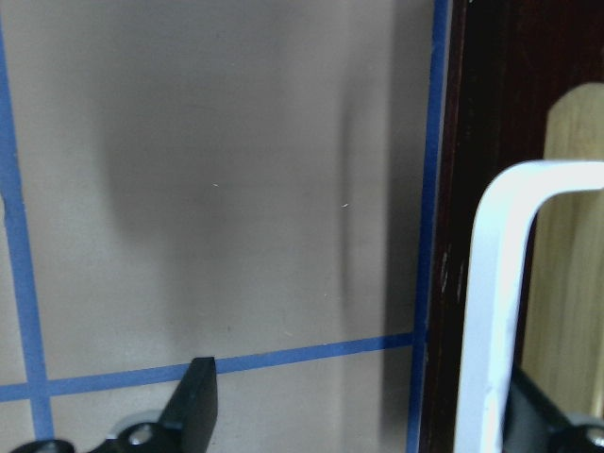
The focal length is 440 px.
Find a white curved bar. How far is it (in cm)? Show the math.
Pixel: (512, 198)
Opposite edges: (457, 412), (555, 161)
Size in pixels = √((555 − 457)² + (412 − 161)²) = 269 px
True size ≈ 8.9 cm
Distance from the camera = focal length × true size ÷ size in pixels = 440 × 8.9 ÷ 269 = 14.6 cm
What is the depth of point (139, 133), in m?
0.24
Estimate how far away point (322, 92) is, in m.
0.26
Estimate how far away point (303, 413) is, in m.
0.30
